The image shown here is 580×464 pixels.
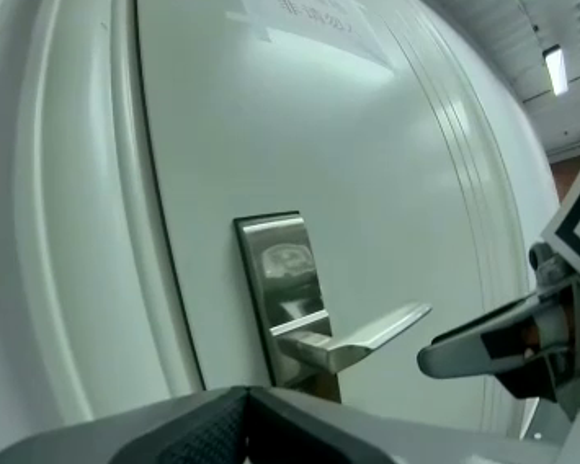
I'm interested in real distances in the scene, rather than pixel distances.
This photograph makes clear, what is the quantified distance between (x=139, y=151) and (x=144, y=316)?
0.14 metres

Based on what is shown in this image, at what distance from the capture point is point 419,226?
35.8cm

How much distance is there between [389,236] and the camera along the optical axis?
315 millimetres

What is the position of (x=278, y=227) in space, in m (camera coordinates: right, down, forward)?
(-0.010, -0.004, 0.227)

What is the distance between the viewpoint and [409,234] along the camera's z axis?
0.34m

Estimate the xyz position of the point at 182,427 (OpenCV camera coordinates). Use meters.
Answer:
(-0.030, 0.057, 0.054)

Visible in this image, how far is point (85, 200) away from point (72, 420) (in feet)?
0.54

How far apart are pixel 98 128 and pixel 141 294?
0.470ft

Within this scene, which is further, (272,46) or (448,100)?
(448,100)

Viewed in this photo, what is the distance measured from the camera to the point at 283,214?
236 mm

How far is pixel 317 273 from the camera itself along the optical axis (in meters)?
0.24

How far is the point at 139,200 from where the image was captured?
17.6 centimetres

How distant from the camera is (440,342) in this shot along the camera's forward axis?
0.16 metres

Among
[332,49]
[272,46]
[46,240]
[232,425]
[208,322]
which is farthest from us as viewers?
[332,49]

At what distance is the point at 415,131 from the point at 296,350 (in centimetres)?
41.8

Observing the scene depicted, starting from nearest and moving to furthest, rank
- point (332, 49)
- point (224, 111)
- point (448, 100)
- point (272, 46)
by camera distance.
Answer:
point (224, 111), point (272, 46), point (332, 49), point (448, 100)

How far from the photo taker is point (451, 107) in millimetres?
577

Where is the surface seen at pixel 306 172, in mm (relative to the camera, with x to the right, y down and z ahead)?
(18, -63, 266)

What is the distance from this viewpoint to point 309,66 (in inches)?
12.47

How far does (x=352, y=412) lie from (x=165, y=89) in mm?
279

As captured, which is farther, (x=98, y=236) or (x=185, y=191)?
(x=185, y=191)

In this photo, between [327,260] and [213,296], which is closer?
[213,296]

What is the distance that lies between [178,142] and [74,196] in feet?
0.32
